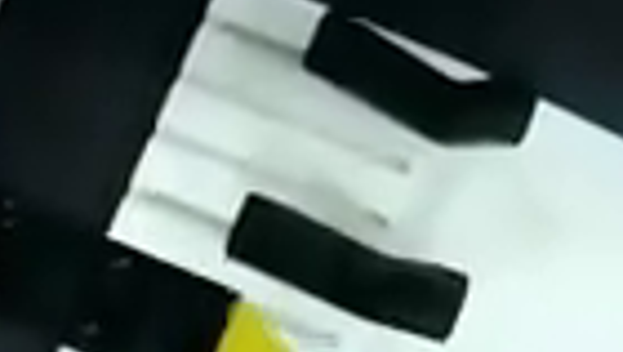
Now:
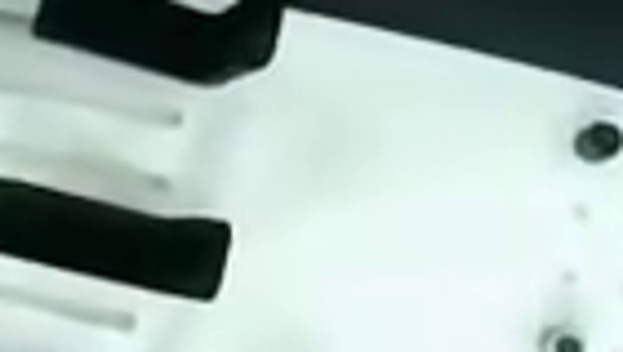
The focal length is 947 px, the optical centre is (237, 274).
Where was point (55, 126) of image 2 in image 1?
[296, 154]
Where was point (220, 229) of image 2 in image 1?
[459, 280]
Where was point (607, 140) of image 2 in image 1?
out of view
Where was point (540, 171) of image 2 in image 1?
out of view
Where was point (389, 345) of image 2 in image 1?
out of view
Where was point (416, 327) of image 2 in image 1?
out of view
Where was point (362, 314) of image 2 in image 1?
out of view
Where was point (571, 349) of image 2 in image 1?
out of view
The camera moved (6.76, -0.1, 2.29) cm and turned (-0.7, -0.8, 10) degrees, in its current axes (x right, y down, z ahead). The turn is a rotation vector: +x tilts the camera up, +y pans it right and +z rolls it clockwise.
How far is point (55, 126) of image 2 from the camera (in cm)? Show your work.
In image 1: (296, 154)
Lens distortion: small
With the camera's turn undone = (296, 154) rotated by (0.7, 0.8, -10) degrees = (287, 133)
Parallax in x = 287 - 55 = 232 px
Pixels from centre = 287 - 237 = 50 px
Depth = (focal length × move right - pixels from centre × move ahead) / parallax = (947 × 6.76 - 50 × 2.29) / 232 = (6401.72 - 114.5) / 232 = 6287.22 / 232 = 27.1 cm
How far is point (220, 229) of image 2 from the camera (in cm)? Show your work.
In image 1: (459, 280)
Lens distortion: small
With the camera's turn undone = (459, 280) rotated by (0.7, 0.8, -10) degrees = (470, 229)
Parallax in x = 470 - 220 = 250 px
Pixels from centre = 470 - 237 = 233 px
Depth = (focal length × move right - pixels from centre × move ahead) / parallax = (947 × 6.76 - 233 × 2.29) / 250 = (6401.72 - 533.57) / 250 = 5868.15 / 250 = 23.5 cm
